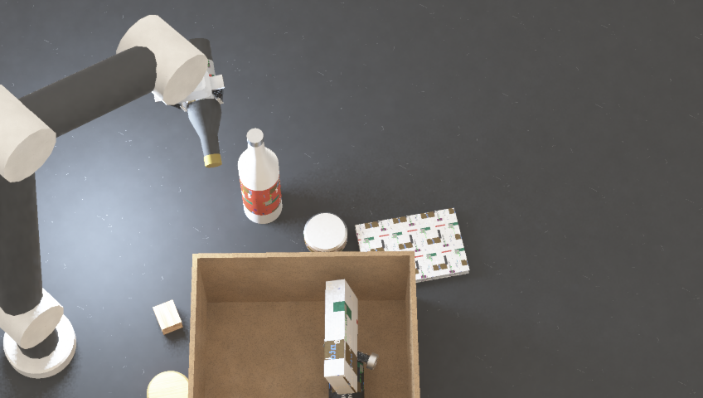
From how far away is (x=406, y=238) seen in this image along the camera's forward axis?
2.95 metres

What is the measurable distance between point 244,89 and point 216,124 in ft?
1.38

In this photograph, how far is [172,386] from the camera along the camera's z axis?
2.80 m

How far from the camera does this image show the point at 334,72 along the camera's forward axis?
3133 millimetres

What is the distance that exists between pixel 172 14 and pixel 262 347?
77.6cm

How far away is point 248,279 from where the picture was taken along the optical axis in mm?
2804

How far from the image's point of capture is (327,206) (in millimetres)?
3001

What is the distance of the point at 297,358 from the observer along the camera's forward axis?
2.86 metres

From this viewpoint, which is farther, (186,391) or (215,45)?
(215,45)

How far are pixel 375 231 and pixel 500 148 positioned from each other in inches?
12.58

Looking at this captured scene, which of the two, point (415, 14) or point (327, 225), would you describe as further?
point (415, 14)

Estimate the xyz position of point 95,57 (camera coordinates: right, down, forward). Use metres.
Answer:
(-0.533, -0.295, 3.145)

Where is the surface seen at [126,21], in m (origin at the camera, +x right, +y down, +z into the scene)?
(-0.475, -0.373, 3.183)

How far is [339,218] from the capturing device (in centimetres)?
295.0

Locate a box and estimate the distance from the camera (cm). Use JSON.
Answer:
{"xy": [341, 337], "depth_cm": 268.9}

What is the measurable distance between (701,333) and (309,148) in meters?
0.85

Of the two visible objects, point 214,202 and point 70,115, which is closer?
point 70,115

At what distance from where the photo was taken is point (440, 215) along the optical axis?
2.98 meters

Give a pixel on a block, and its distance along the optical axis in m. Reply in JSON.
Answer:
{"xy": [167, 317], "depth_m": 2.867}
